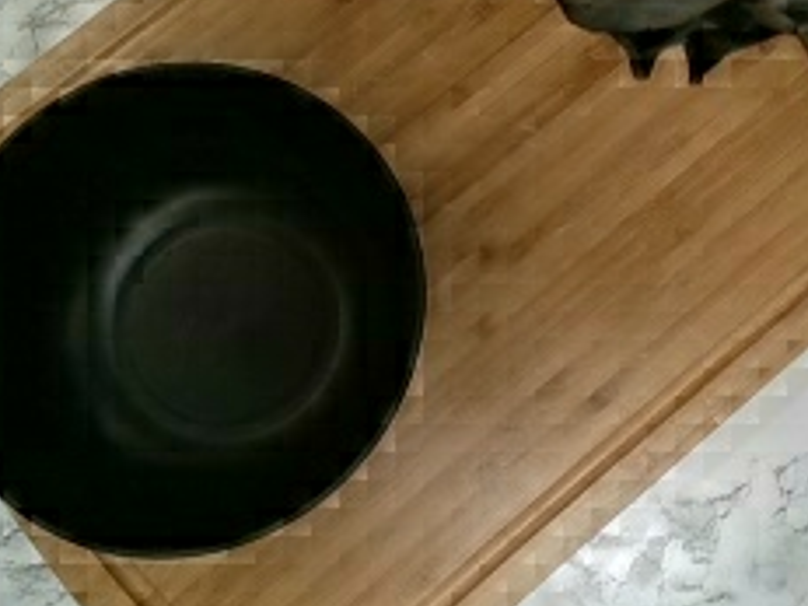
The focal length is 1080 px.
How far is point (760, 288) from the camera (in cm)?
42.7
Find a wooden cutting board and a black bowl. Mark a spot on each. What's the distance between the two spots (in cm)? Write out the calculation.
Wooden cutting board: at (662, 218), depth ≈ 43.3 cm
Black bowl: at (180, 288), depth ≈ 43.2 cm
Gap in the image plane ≈ 19.5 cm
Depth gap = 43.3 - 43.2 = 0.1 cm
Distance = √(gap in the image plane² + depth gap²) = √(19.5² + 0.1²) = 19.5 cm
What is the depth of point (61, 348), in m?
0.415
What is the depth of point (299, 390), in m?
0.423
